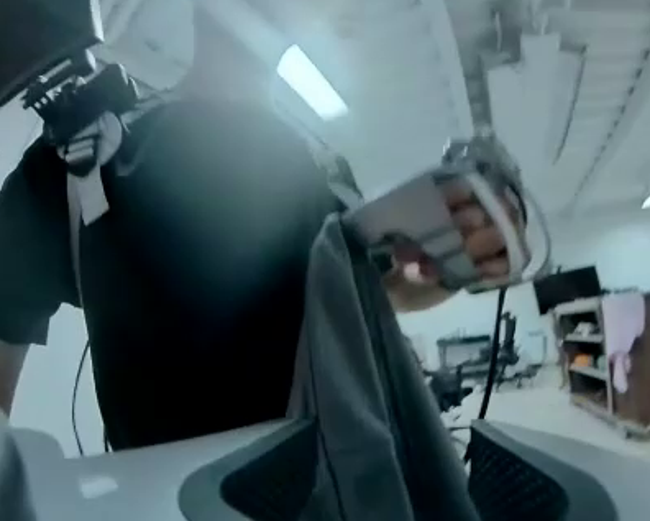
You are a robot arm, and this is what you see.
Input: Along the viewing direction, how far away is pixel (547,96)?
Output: 47.4 in
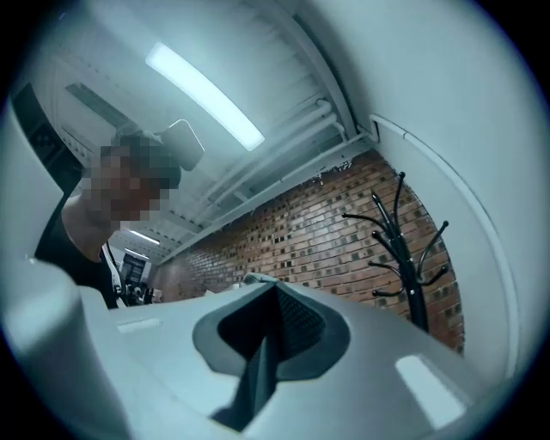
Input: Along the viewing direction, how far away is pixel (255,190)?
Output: 81.7 in
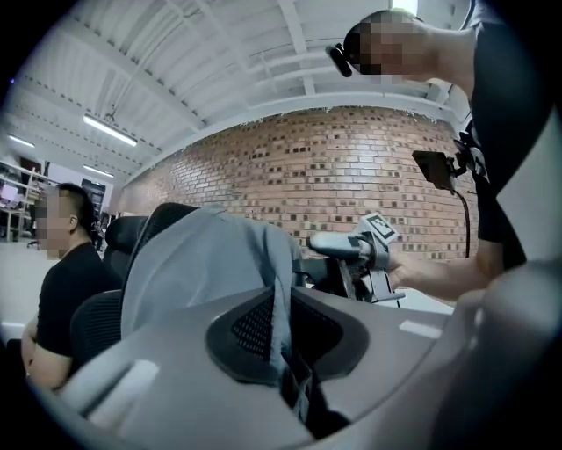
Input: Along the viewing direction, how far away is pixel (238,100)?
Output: 59.1 in
